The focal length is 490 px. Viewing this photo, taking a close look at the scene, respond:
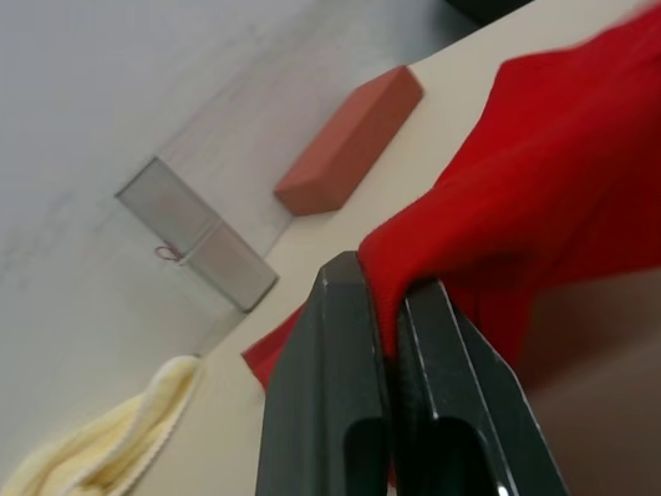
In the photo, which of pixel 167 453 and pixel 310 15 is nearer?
pixel 167 453

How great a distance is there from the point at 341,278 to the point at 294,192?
0.54m

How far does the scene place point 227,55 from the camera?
2.031 ft

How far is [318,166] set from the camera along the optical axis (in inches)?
22.46

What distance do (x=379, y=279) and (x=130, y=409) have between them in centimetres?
52.0

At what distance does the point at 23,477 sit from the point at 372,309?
523mm

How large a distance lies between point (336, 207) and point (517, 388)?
50.3cm

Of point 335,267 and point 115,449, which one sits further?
point 115,449

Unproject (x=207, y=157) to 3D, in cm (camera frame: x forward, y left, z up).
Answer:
(58.9, 15.1, 11.0)

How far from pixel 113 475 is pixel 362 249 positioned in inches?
17.20

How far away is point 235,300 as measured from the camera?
537 millimetres

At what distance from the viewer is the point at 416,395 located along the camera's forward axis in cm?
6.3

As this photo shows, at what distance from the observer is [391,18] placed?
31.27 inches

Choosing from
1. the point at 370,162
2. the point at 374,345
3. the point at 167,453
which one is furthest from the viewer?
the point at 370,162

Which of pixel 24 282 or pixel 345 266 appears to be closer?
pixel 345 266

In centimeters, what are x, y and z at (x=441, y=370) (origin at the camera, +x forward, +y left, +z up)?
(6.2, -1.4, -1.5)

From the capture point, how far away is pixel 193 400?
46.4 centimetres

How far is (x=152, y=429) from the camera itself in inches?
17.85

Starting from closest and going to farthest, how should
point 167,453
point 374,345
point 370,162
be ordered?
point 374,345 < point 167,453 < point 370,162

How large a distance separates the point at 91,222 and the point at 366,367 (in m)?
0.53

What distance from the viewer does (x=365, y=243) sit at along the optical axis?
86mm

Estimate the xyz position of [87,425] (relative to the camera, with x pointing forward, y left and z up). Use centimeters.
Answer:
(50.6, 25.4, -18.5)

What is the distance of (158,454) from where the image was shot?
0.42 meters
